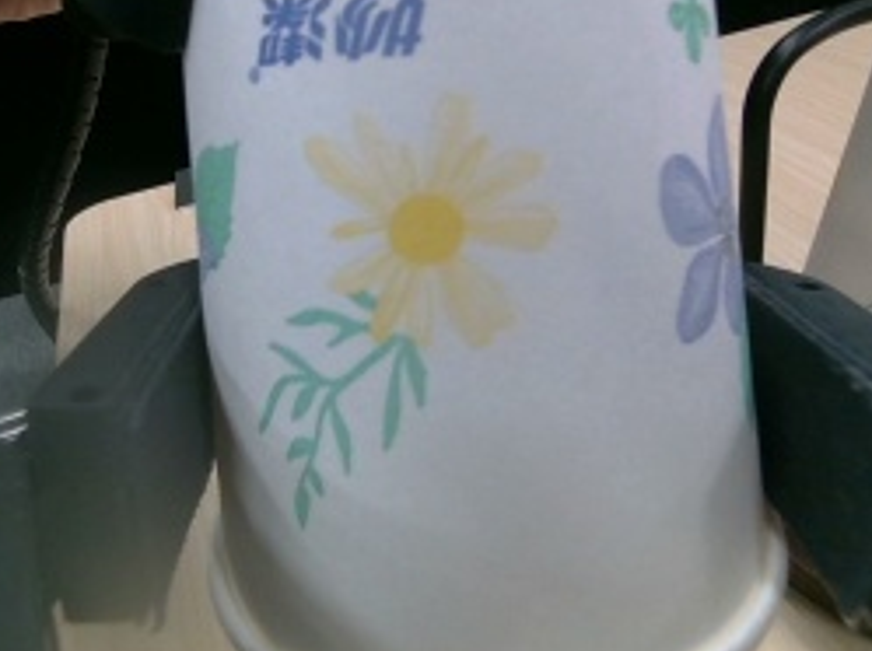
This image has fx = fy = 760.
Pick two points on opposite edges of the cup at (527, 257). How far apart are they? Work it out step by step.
Actual span ≈ 4.9 cm
Edges: (203, 273), (735, 247)
Apparent span = √((735 - 203)² + (273 - 247)²) = 533 px
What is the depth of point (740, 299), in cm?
7.3
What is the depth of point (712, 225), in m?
0.067
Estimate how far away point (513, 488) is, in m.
0.062
